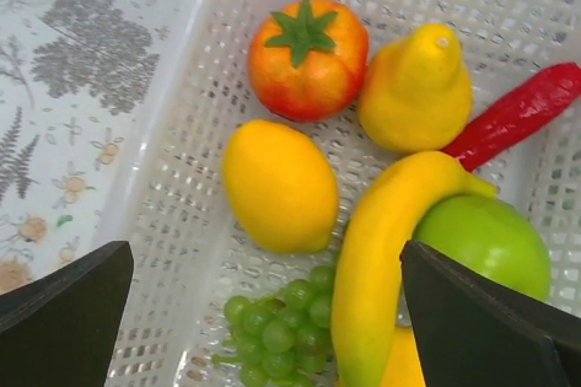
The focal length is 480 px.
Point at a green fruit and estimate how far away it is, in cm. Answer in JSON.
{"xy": [478, 231], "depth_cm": 24.3}
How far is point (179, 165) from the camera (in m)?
0.28
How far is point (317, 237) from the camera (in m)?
0.28
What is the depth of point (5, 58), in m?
0.38
